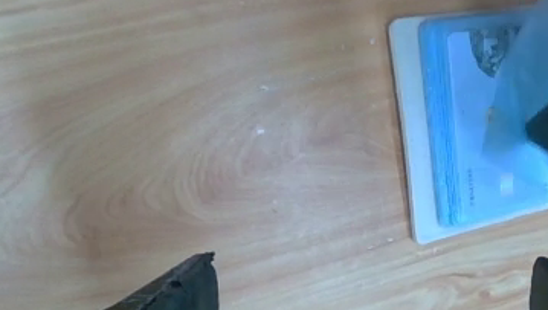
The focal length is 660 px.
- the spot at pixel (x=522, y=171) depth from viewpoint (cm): 31
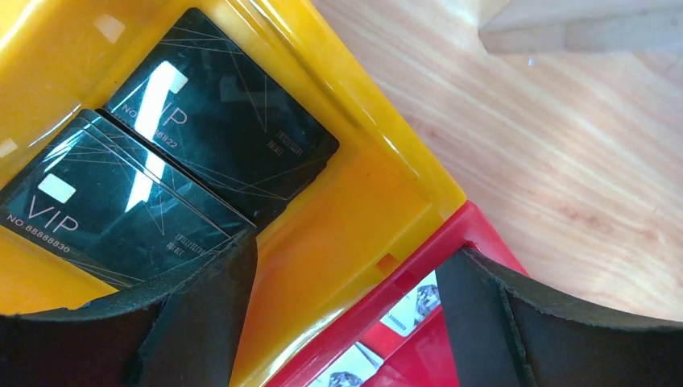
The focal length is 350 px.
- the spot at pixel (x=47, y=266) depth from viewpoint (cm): 14
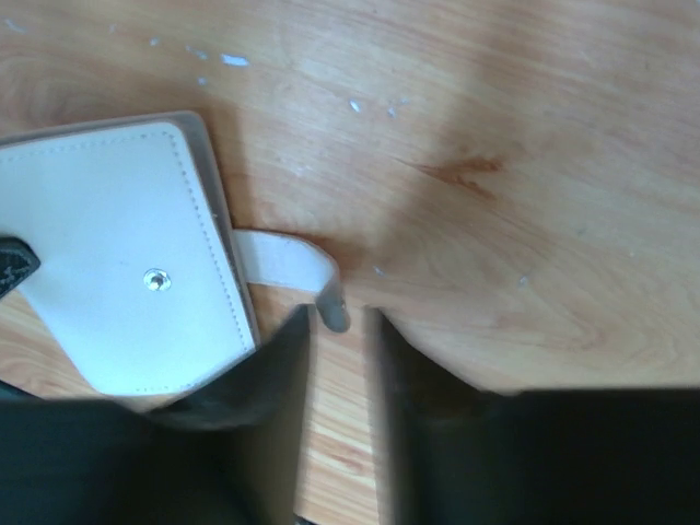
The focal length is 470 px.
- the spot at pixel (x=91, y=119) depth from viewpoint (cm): 16
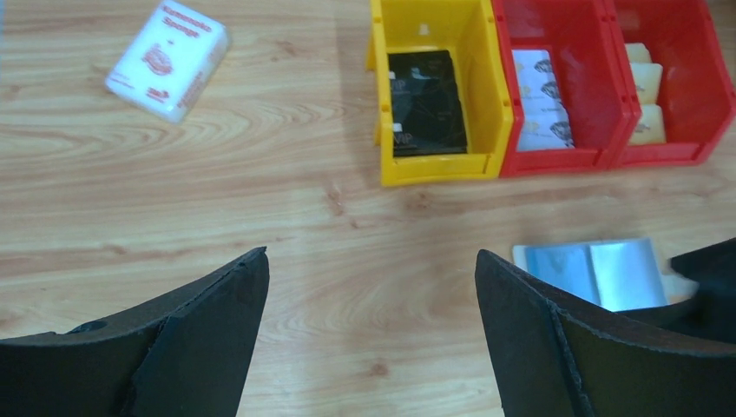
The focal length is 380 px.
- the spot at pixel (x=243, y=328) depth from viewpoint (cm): 12
